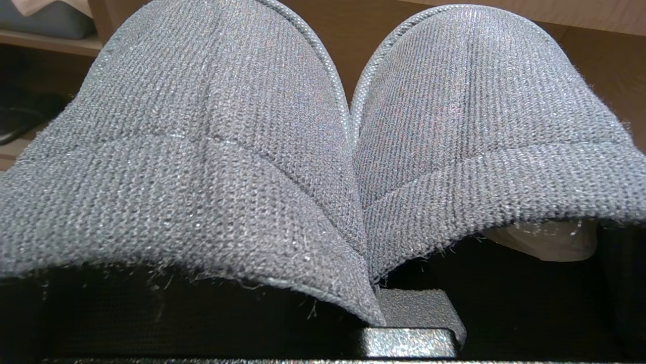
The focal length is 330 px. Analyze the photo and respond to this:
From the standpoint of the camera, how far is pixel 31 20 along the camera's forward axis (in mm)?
682

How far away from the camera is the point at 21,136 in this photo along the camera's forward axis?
933mm

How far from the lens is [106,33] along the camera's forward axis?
0.65m

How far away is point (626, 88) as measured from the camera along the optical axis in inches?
30.65

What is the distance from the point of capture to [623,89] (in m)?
0.78
